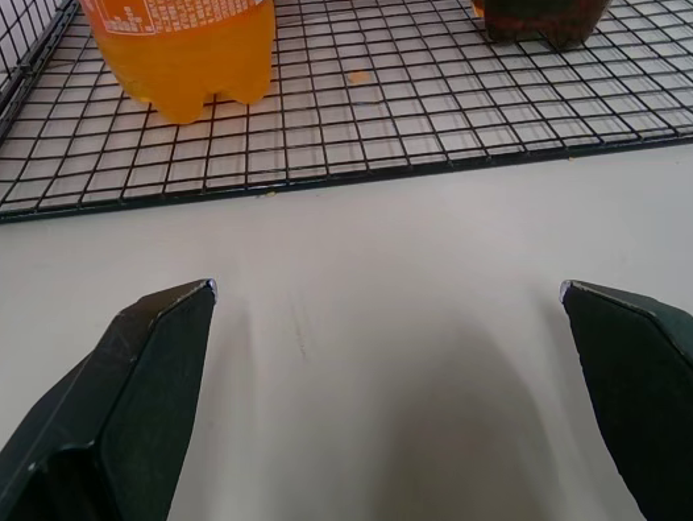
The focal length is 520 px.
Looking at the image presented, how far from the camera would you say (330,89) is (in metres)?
0.203

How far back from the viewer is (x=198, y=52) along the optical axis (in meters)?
0.165

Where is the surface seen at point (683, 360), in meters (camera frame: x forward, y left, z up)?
(0.067, -0.044, -0.013)

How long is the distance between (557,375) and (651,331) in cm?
4.2

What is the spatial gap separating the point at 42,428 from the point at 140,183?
123mm

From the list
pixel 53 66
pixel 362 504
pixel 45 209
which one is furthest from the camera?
pixel 53 66

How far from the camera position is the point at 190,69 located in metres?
0.167

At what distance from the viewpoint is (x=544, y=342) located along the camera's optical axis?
0.119 m

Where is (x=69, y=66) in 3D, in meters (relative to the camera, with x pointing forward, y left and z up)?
(0.231, 0.123, 0.086)

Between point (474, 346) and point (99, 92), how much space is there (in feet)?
0.599

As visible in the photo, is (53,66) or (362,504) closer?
(362,504)

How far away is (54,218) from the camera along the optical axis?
0.160m

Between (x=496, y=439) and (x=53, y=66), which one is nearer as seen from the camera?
(x=496, y=439)

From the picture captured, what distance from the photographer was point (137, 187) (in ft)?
0.552

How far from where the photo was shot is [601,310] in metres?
0.088

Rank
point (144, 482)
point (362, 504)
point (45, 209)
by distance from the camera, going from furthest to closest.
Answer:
point (45, 209)
point (362, 504)
point (144, 482)

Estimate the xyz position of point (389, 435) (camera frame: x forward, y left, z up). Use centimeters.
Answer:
(10.6, -0.9, -3.6)

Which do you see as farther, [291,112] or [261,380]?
[291,112]

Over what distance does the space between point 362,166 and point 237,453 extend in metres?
0.098

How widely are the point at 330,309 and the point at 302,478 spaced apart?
0.042 meters

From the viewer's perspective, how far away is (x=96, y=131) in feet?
0.637

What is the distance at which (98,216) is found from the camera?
0.160m

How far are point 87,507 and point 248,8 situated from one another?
0.497ft
